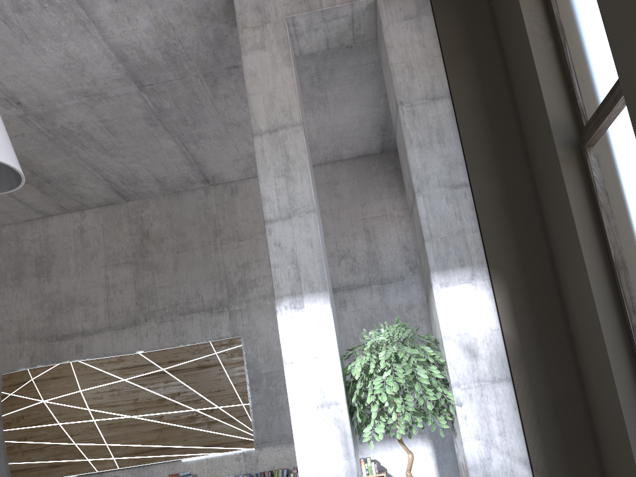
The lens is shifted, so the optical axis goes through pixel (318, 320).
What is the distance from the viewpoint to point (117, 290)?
7832mm

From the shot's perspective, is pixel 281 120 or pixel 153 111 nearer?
pixel 281 120

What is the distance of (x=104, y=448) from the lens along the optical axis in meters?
7.32

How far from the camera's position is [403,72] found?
4.21m

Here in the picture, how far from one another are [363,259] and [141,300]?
3.19 meters

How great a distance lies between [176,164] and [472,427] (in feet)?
17.6

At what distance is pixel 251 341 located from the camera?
24.5 ft

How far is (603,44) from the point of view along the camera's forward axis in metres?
3.06

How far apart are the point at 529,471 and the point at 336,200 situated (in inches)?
198

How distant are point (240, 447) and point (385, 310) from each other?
2660 mm

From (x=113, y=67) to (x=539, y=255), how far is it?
14.0ft

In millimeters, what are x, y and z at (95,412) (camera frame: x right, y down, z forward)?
(-2984, 1230, 7320)

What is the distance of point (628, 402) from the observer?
3144mm

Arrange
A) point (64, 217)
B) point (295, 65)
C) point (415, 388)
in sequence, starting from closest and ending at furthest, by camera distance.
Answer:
point (415, 388)
point (295, 65)
point (64, 217)

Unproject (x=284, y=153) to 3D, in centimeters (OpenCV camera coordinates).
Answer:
(-26, -129, 421)

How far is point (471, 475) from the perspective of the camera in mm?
3650

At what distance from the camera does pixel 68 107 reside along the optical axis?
5.72 m

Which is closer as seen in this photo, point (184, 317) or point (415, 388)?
point (415, 388)

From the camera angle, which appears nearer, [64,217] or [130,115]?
[130,115]

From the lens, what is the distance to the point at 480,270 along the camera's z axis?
12.7 feet

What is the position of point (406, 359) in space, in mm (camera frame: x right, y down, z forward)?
(613, 268, 3773)

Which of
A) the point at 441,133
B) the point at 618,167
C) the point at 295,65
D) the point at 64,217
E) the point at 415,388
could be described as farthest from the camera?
the point at 64,217

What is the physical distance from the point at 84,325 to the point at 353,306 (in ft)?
12.6
